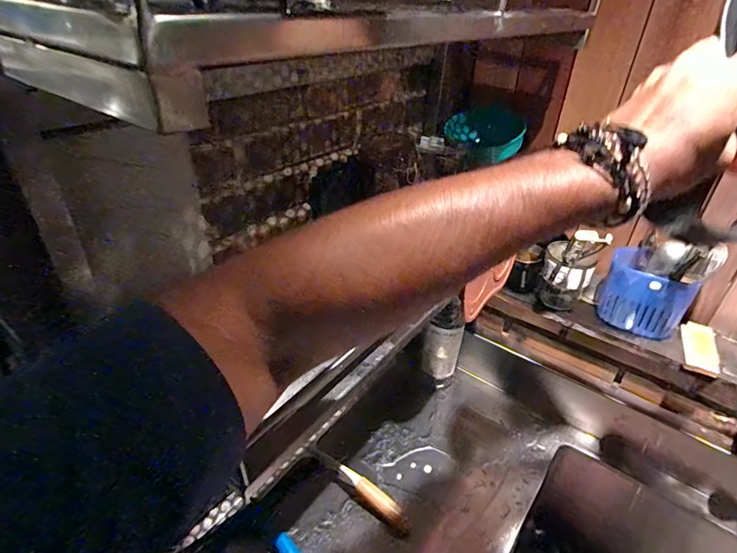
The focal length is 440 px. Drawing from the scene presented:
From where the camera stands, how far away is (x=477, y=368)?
3.174ft

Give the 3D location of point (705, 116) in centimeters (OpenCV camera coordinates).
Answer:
(20.0, -9.5, 25.2)

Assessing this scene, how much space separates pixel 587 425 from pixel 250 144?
80.9 centimetres

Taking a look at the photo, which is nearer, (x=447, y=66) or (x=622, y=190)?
(x=622, y=190)

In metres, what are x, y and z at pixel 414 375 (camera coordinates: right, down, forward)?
(0.096, 0.201, 0.895)

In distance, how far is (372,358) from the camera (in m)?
0.464

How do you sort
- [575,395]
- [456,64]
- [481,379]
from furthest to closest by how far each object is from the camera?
[481,379] → [575,395] → [456,64]

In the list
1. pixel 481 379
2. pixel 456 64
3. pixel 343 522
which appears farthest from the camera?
pixel 481 379

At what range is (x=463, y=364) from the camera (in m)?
0.971

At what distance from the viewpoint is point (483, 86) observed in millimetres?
822

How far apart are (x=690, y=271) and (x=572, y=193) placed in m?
0.554

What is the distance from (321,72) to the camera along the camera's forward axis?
573 mm

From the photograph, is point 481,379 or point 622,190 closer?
point 622,190

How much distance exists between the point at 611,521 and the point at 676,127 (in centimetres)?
89.4

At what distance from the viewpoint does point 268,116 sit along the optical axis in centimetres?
54.6

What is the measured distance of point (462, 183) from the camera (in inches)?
10.01

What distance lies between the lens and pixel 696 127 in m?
0.252

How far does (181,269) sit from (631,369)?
0.776 metres

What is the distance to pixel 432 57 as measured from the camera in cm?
76.2

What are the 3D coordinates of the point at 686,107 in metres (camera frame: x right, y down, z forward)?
(0.191, -0.101, 0.256)

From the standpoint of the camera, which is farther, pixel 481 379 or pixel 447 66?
pixel 481 379

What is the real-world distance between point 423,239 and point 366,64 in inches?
19.26

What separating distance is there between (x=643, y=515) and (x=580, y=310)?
426 mm
